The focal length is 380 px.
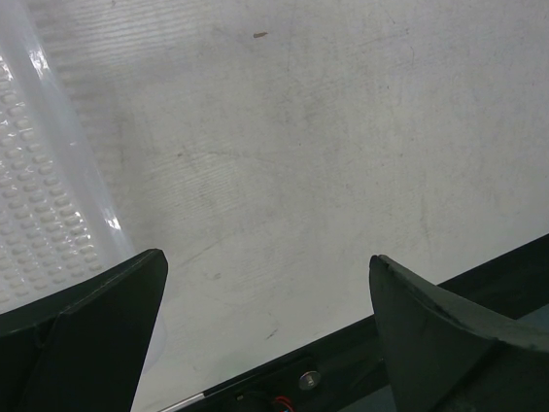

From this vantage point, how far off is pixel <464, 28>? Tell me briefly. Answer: Looks like 382 millimetres.
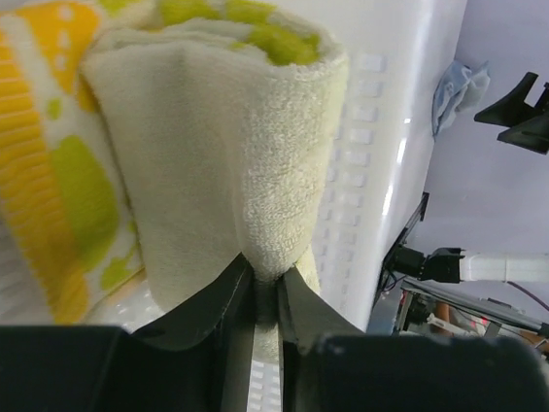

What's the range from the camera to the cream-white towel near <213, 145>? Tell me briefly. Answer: 127 millimetres.
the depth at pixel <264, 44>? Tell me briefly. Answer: About 110 millimetres.
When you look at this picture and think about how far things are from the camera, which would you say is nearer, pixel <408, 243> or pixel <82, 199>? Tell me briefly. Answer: Pixel <82, 199>, it seems.
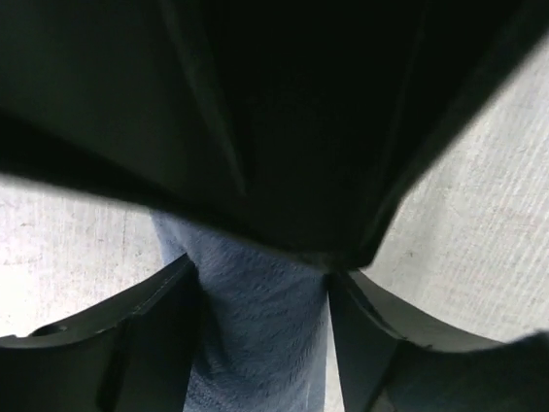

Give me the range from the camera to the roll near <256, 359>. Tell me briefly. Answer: About 130 millimetres from the camera.
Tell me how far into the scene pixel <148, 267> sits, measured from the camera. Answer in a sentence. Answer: I'd say 168 millimetres.
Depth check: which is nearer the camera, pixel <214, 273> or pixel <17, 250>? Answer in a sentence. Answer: Pixel <214, 273> is closer to the camera.
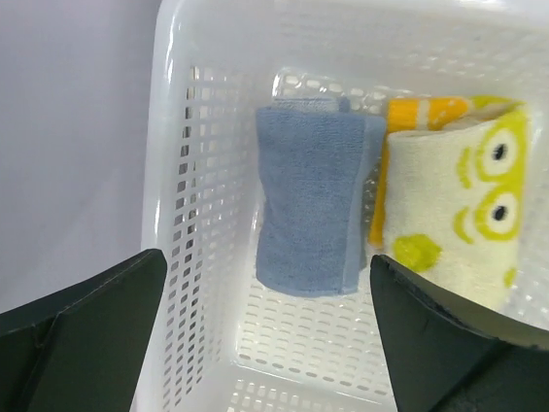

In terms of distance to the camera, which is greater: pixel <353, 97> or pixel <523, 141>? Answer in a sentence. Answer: Pixel <353, 97> is the farther one.
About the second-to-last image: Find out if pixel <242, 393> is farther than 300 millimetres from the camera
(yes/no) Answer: No
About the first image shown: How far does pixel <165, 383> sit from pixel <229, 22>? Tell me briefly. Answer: Close to 369 millimetres.
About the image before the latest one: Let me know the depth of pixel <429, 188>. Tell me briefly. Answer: Maybe 149 millimetres.
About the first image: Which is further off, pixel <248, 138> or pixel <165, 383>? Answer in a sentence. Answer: That would be pixel <165, 383>.
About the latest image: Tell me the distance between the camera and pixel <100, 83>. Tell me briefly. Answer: Approximately 299 millimetres.
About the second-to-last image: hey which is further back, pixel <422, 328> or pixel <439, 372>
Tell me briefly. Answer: Farther: pixel <422, 328>
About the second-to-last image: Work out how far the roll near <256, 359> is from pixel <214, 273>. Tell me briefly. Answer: roughly 36 millimetres
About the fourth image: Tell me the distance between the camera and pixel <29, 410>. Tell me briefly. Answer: About 71 millimetres.
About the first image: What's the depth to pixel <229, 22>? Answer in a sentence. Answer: It's roughly 315 millimetres from the lens.
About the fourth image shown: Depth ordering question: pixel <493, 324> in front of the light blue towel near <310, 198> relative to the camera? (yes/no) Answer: Yes
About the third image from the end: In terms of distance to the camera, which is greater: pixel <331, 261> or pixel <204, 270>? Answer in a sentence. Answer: It's pixel <331, 261>.
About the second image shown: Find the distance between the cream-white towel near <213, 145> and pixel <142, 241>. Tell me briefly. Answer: Straight line: 70 millimetres.
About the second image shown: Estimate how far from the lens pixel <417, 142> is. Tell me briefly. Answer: Looks like 769 millimetres.
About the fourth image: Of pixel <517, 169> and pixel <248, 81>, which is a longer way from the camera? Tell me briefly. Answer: Pixel <248, 81>, by depth.
